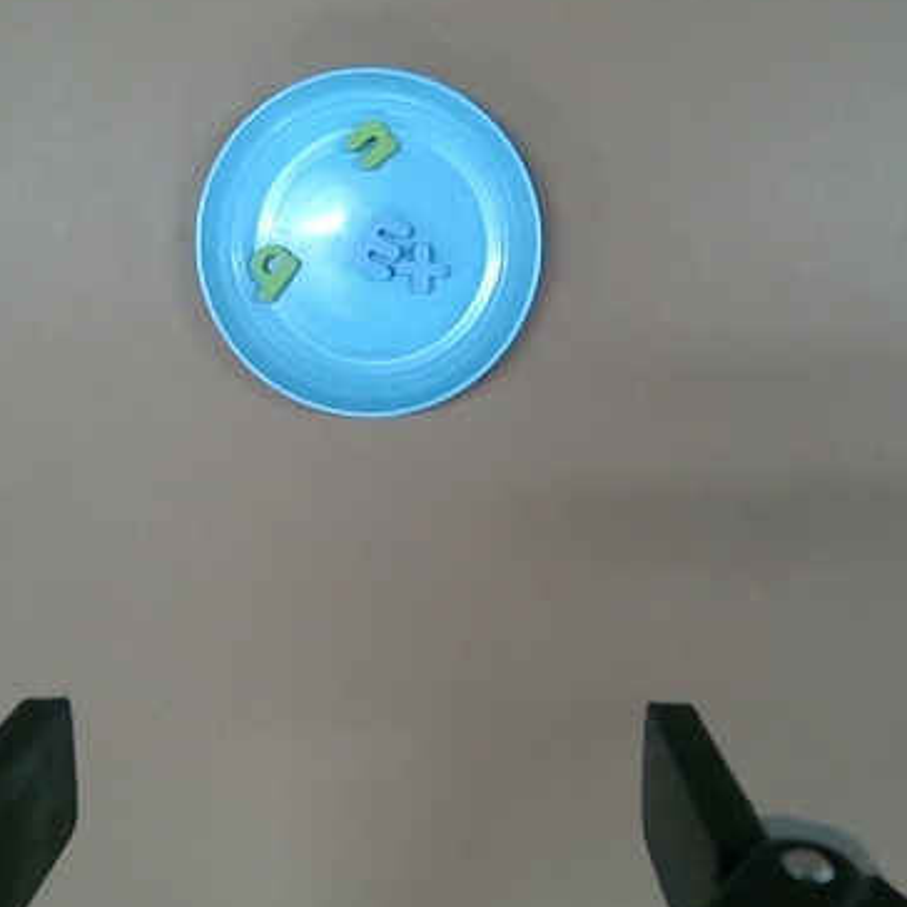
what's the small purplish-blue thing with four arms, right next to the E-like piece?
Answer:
It's a plus sign piece.
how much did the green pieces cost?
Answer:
Can't tell their price from a photo.
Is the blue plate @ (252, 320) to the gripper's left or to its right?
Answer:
Left.
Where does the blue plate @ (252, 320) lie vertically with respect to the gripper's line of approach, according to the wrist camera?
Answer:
Up: 69 millimetres.
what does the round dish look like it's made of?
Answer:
Plastic, by the look of it
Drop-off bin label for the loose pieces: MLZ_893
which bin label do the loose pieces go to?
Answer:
MLZ_893
